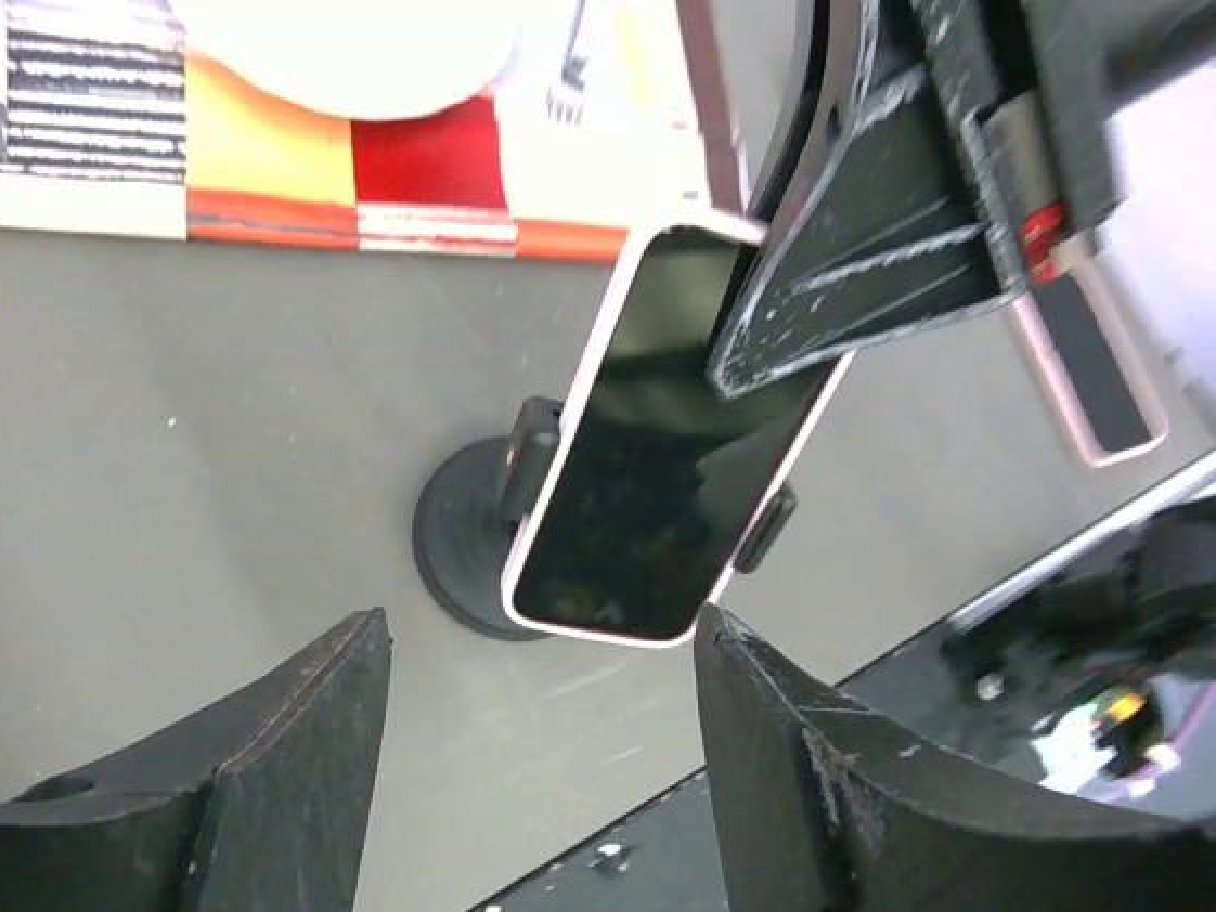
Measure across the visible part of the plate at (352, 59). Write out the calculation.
Real size ≈ 16.2 cm
Edge pixels: (220, 60), (506, 60)
Size in the image = 506 - 220 = 286 px
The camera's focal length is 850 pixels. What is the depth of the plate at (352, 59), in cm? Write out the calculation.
Distance from the camera = focal length · real size / size in the image = 850 · 16.2 / 286 = 48.1 cm
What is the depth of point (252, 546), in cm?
42.8
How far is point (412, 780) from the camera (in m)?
0.420
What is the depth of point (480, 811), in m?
0.425
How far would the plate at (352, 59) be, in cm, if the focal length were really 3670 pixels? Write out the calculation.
Distance from the camera = focal length · real size / size in the image = 3670 · 16.2 / 286 = 207.9 cm
